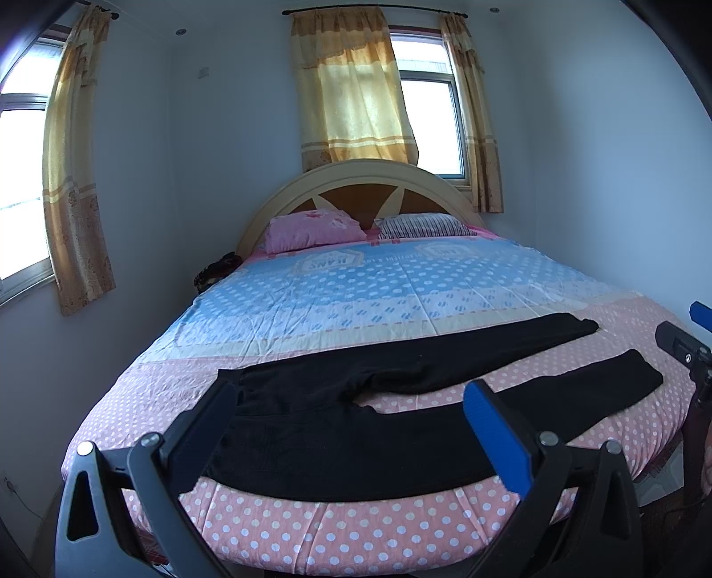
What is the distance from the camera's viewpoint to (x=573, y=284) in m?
0.72

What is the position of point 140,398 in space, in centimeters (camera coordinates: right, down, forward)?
(-44.2, 20.4, 43.1)

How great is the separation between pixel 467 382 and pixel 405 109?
202.5cm

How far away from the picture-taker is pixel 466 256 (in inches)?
44.62

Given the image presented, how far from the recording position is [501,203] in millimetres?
1807

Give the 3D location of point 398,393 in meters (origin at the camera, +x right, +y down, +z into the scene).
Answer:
(0.084, 0.147, 0.421)

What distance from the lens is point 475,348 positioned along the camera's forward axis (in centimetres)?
49.9

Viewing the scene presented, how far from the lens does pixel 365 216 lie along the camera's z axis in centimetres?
192.5

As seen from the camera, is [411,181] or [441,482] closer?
[441,482]

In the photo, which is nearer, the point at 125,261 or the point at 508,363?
the point at 508,363

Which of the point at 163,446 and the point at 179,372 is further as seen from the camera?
the point at 179,372

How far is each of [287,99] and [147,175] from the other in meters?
1.19

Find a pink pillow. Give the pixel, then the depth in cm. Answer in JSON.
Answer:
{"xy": [312, 231], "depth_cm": 154.6}

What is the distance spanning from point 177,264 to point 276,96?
1.54 m

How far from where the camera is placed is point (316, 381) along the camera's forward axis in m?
0.48

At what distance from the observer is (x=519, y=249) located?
1.20 metres

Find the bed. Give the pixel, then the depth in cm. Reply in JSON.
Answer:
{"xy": [356, 529], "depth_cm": 21.9}

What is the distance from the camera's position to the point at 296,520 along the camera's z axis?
0.762 ft

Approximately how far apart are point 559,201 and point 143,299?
3.14 meters

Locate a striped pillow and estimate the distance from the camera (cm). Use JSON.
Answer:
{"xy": [423, 225], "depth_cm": 165.0}
